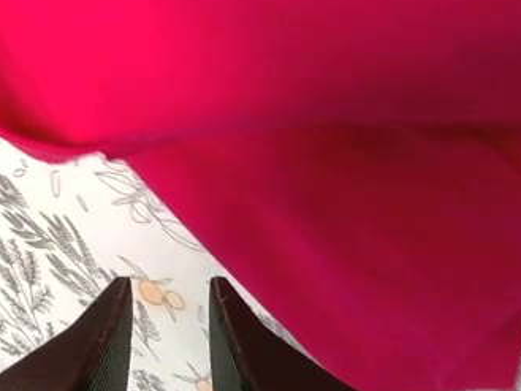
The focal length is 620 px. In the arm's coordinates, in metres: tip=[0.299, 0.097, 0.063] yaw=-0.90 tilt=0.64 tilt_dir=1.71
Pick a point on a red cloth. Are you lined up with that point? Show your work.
Red cloth: at (372, 133)
Going straight down, the gripper lands at: (249, 211)
Gap right in the picture: about 0.031 m
Gap up in the picture: about 0.033 m
Picture right, in the arm's axes = (cos(yaw), sin(yaw)) = (cos(-0.90), sin(-0.90)) = (0.622, -0.783)
Picture up, in the arm's axes = (-sin(yaw), cos(yaw)) = (0.783, 0.622)
Move = gap right * picture right + gap up * picture up = 0.031 * (0.622, -0.783) + 0.033 * (0.783, 0.622) = (0.045, -0.004) m
Target = tip + move = (0.299, 0.097) + (0.045, -0.004) = (0.344, 0.093) m
Distance to move = sqrt(0.045^2 + (-0.004)^2) = 0.045 m
Lined up (within 0.02 m)? 0.045 >= 0.02, so no
